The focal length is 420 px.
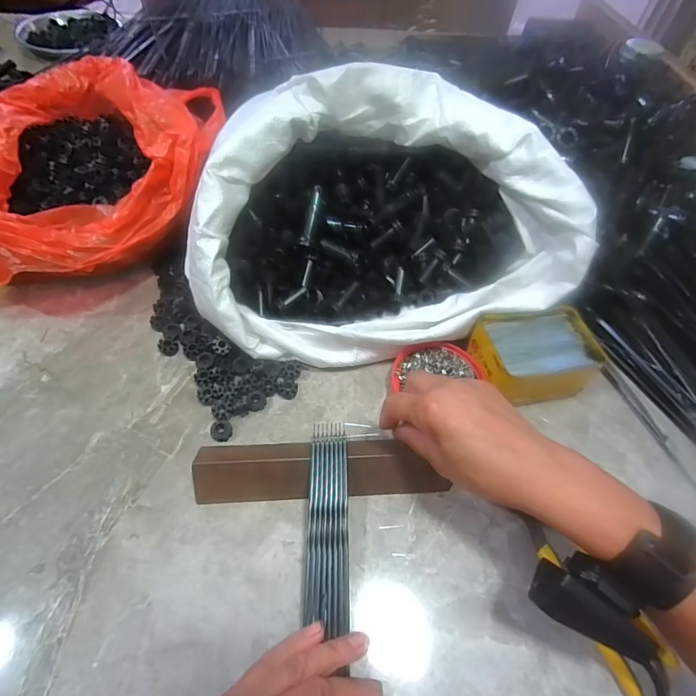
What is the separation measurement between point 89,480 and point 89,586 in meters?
0.08

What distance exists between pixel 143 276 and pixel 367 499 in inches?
14.46

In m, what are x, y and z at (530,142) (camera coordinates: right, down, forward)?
(0.167, -0.187, 0.380)

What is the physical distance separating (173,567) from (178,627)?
41 millimetres

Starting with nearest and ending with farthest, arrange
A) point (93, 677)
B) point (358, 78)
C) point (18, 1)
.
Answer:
point (93, 677) → point (358, 78) → point (18, 1)

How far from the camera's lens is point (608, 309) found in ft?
1.56

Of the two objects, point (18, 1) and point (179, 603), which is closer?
point (179, 603)

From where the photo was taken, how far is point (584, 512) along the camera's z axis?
0.25 metres

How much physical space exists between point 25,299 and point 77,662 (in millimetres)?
369

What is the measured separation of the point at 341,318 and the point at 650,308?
356mm

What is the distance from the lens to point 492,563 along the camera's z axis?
13.43 inches

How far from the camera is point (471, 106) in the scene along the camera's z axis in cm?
39.9

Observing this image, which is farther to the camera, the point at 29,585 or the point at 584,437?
the point at 584,437

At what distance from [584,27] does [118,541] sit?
1.20 meters

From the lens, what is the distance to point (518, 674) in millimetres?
299

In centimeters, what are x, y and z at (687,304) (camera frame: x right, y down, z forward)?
(38.7, -5.0, 47.5)

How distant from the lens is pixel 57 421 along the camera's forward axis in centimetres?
38.8

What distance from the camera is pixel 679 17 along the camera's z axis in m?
1.85

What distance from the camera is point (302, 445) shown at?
384 millimetres

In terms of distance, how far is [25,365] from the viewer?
41.9cm

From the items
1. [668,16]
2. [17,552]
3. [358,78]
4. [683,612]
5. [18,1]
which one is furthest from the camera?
[668,16]

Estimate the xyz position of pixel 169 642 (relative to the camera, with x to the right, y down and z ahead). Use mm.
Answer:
(-128, 211, 298)

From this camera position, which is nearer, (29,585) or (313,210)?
(29,585)
